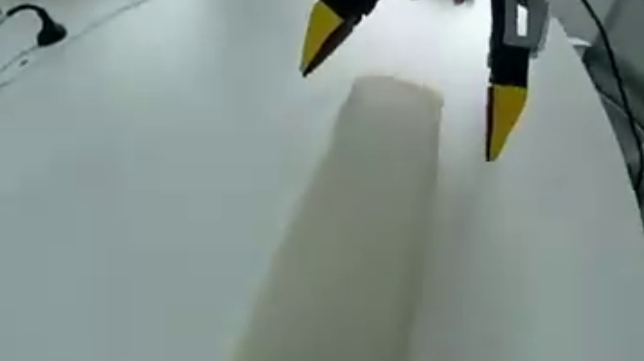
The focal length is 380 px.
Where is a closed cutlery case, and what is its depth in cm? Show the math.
Position in the image: (326, 309)
Edges: (261, 284), (412, 327)
Size in pixels = √((412 - 261)² + (327 - 284)²) = 157 px
True size ≈ 6.7 cm
Depth = focal length · true size / size in pixels = 380 · 6.7 / 157 = 16.2 cm
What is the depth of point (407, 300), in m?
0.16
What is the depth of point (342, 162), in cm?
20.7
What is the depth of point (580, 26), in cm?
101.4
